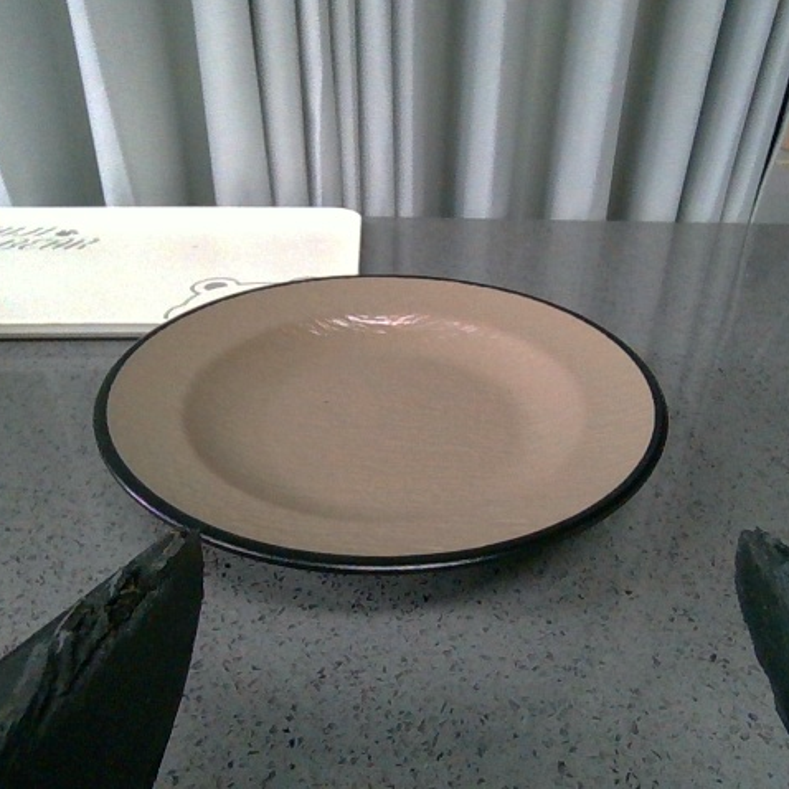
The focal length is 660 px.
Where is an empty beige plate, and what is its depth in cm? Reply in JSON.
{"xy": [383, 410], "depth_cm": 31.4}
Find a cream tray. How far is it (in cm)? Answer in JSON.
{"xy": [106, 269], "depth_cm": 51.7}
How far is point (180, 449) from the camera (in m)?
0.25
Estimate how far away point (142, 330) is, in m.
0.41
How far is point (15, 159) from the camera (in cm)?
64.8
